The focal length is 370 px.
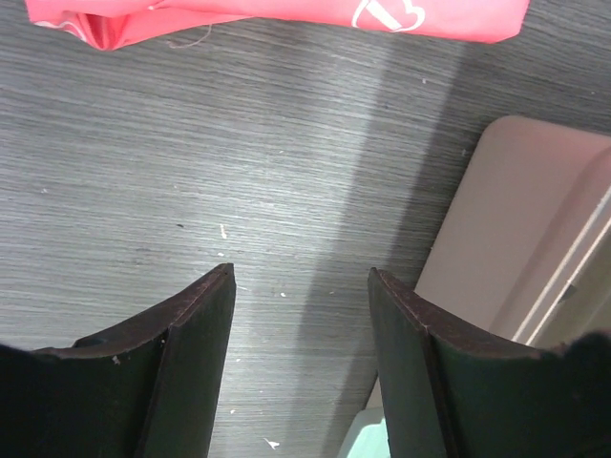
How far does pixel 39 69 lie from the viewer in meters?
0.18

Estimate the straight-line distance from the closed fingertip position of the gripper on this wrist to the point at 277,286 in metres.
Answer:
0.12

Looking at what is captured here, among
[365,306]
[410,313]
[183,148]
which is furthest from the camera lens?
[365,306]

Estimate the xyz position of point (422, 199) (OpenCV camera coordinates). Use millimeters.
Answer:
(79, -21, 252)

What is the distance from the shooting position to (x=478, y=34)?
0.550 feet

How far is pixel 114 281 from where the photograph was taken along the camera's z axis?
0.796 ft

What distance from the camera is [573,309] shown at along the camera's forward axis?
0.28 meters

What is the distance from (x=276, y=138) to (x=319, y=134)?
0.03 m

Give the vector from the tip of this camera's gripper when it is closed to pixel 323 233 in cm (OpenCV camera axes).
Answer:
(1.4, -1.5, 10.2)

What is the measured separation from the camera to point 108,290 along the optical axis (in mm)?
246

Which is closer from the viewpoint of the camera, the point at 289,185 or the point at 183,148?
the point at 183,148

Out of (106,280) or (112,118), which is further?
(106,280)

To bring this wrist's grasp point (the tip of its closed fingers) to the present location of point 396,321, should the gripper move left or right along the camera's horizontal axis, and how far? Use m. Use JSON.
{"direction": "right", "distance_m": 0.027}

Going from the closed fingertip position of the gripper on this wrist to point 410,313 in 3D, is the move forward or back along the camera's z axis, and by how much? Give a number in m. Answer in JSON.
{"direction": "back", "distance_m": 0.053}

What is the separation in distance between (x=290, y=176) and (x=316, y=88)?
0.174ft

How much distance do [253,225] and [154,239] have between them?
6.2 cm

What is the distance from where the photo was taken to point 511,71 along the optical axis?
0.713ft

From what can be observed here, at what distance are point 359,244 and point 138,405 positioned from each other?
21.0 cm

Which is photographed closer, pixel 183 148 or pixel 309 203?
pixel 183 148

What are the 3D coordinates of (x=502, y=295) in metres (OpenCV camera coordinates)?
(0.096, 0.032, 0.182)

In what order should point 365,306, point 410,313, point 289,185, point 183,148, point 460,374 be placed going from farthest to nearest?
point 365,306, point 289,185, point 183,148, point 410,313, point 460,374

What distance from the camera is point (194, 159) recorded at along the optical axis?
212 mm

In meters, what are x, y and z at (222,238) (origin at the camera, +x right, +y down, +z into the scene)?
(-0.053, 0.005, 0.241)

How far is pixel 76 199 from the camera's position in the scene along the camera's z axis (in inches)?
8.33

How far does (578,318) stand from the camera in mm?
282

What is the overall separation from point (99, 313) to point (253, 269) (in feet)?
0.36

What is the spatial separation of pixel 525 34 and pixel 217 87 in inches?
6.83
